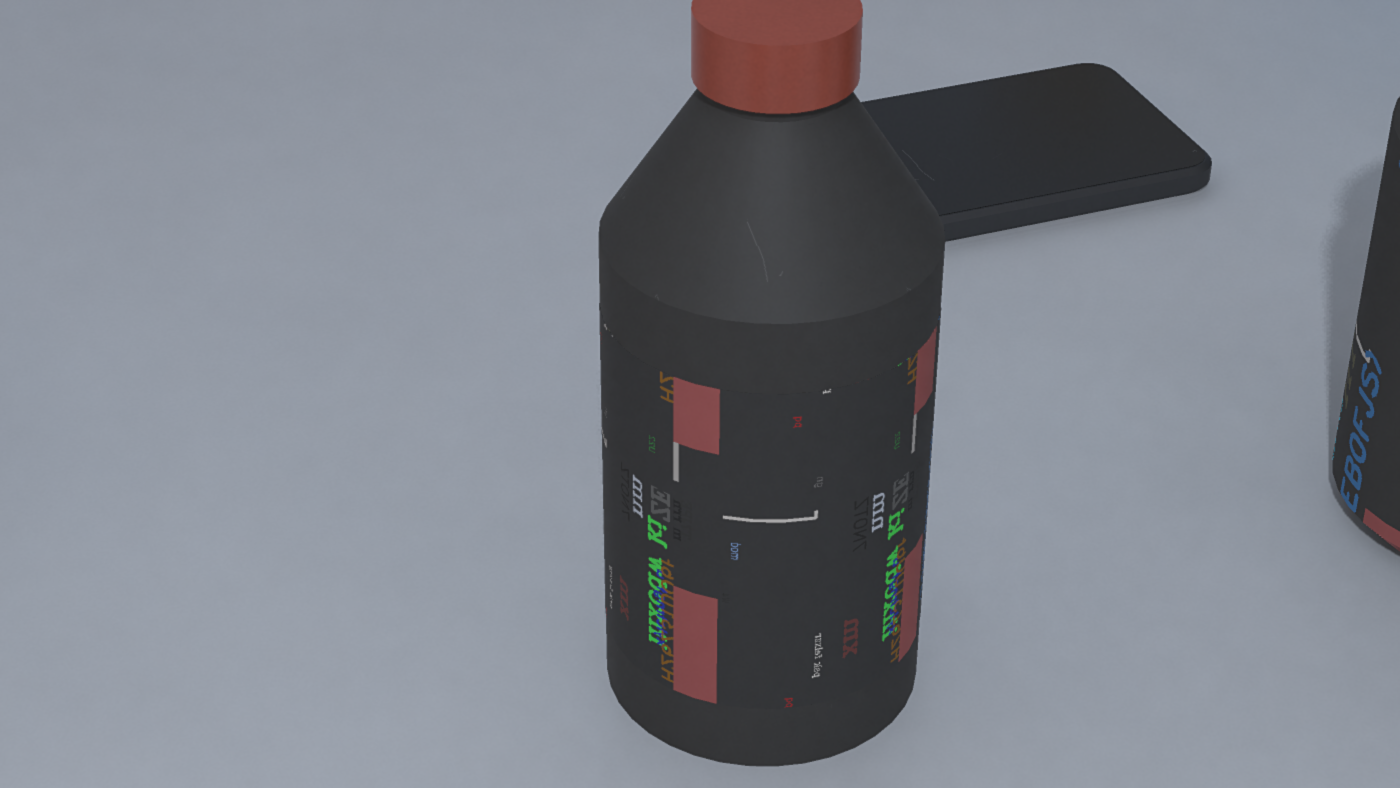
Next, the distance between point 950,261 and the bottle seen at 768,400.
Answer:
about 217 mm
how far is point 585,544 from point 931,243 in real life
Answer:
about 134 mm
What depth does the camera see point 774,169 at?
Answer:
about 448 mm
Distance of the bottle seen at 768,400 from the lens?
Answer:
about 458 mm
